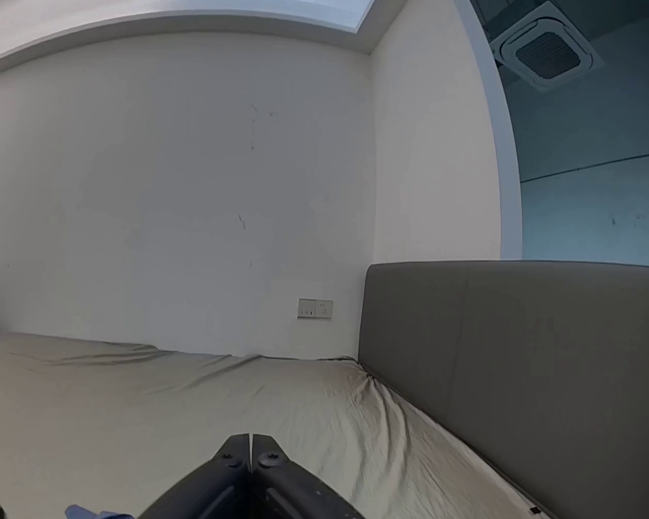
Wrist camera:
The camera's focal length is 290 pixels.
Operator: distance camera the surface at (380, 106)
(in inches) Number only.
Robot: 61
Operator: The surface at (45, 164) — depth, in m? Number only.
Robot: 1.07
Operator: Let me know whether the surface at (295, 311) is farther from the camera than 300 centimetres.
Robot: no
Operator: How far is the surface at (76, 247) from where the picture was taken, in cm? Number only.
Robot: 112
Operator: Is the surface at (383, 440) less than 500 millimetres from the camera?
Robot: no
